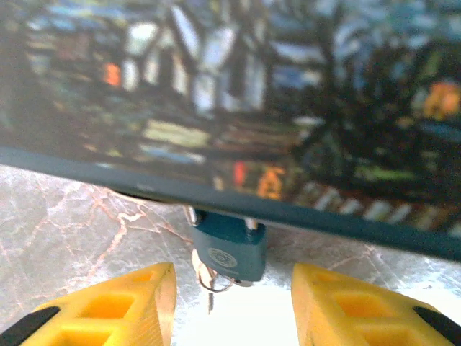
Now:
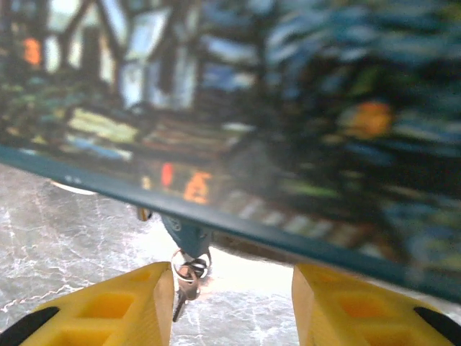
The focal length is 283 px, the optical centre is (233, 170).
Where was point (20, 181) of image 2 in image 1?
hidden
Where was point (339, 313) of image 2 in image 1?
on the gripper
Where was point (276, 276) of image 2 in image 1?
hidden
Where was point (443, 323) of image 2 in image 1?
on the gripper
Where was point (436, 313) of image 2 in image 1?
on the gripper
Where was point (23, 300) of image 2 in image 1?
out of view
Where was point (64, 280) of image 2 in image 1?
out of view
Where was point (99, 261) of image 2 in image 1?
out of view
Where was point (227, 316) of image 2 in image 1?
out of view
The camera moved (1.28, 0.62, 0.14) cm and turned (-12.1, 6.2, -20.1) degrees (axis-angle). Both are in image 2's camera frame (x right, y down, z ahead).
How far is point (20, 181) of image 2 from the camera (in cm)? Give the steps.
Match in image 1: hidden, so can't triangulate
Depth by eye ≈ 13.4 cm
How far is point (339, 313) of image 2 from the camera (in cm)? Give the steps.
Match in image 1: it moves with the camera, so can't triangulate
Depth by eye ≈ 6.2 cm
